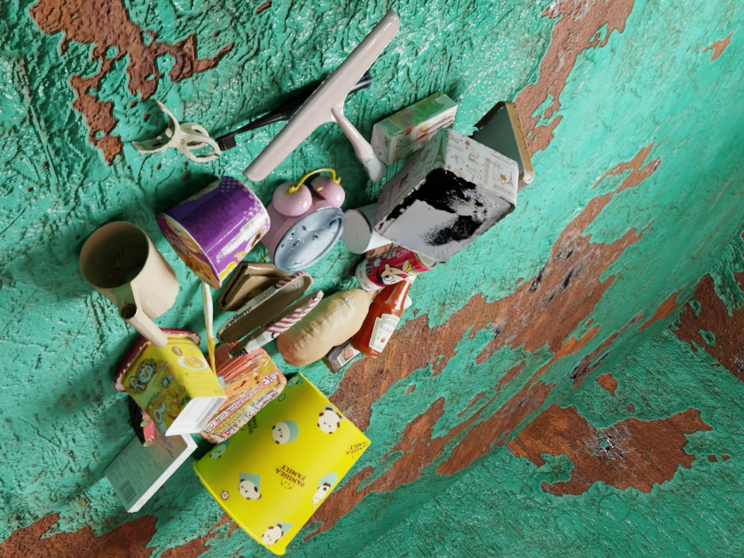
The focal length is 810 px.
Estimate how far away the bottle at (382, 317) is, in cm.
142.3
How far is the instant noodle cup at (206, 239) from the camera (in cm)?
95.9
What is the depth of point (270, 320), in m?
1.131
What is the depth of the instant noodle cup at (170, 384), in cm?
112.6
